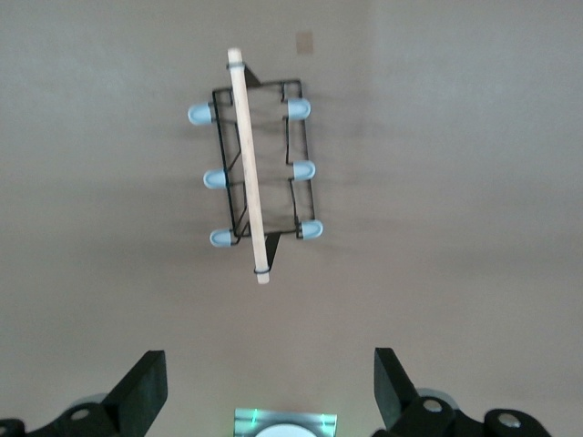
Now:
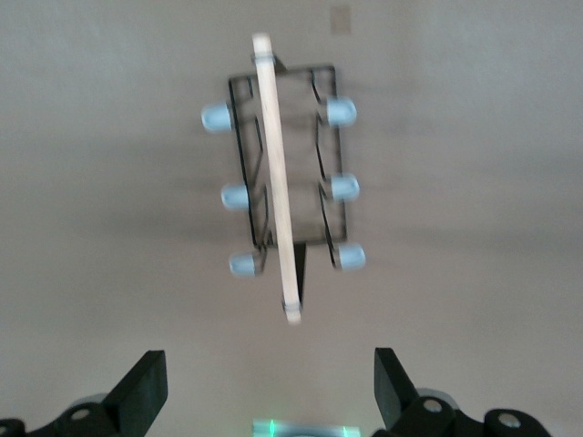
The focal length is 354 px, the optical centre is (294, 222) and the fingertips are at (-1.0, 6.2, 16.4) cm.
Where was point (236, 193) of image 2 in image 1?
[215, 174]
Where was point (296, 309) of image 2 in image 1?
[265, 272]
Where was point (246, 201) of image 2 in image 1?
[224, 182]
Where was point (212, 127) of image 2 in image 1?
[196, 119]
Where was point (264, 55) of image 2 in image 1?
[236, 63]
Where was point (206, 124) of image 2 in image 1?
[191, 118]
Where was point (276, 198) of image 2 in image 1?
[247, 176]
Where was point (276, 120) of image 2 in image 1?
[246, 113]
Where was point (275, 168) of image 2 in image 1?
[245, 151]
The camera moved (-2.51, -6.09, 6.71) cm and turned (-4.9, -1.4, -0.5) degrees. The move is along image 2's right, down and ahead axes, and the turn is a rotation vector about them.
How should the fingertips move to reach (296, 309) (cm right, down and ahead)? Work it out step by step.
Match in image 1: (265, 272)
Lens distortion: small
Corrected for the turn = (265, 272) rotated by (4.9, 1.4, 0.5) degrees = (274, 241)
Shift in y = 241 - 309 = -68 px
Pixels from centre = 241 - 222 = 19 px
Depth = (focal length × move down - pixels from centre × move ahead) / shift = (354 × (-6.09) - 19 × 6.71) / (-68) = (-2155.86 - 127.49) / (-68) = -2283.35 / (-68) = 33.6 cm
Right of the camera = (x - centre x) × depth / focal length = (296 - 294) × 33.6 / 354 = 0.2 cm
Down from the camera = (y - centre y) × depth / focal length = (309 - 222) × 33.6 / 354 = 8.3 cm
From the fingertips = (right, down, depth) - fingertips = (0.2, 8.3, 33.6) - (-1.0, 6.2, 16.4) = (1.2, 2.1, 17.2) cm
If I closed now, would that point be between the fingertips? no
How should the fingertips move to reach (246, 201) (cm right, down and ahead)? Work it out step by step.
Match in image 1: (224, 182)
Lens distortion: small
Corrected for the turn = (224, 182) rotated by (4.9, 1.4, 0.5) degrees = (233, 151)
Shift in y = 151 - 201 = -50 px
Pixels from centre = 151 - 222 = -71 px
Depth = (focal length × move down - pixels from centre × move ahead) / shift = (354 × (-6.09) - (-71) × 6.71) / (-50) = (-2155.86 - (-476.41)) / (-50) = -1679.45 / (-50) = 33.6 cm
Right of the camera = (x - centre x) × depth / focal length = (246 - 294) × 33.6 / 354 = -4.6 cm
Down from the camera = (y - centre y) × depth / focal length = (201 - 222) × 33.6 / 354 = -2.0 cm
From the fingertips = (right, down, depth) - fingertips = (-4.6, -2.0, 33.6) - (-1.0, 6.2, 16.4) = (-3.6, -8.2, 17.2) cm
If I closed now, would that point be between the fingertips? no
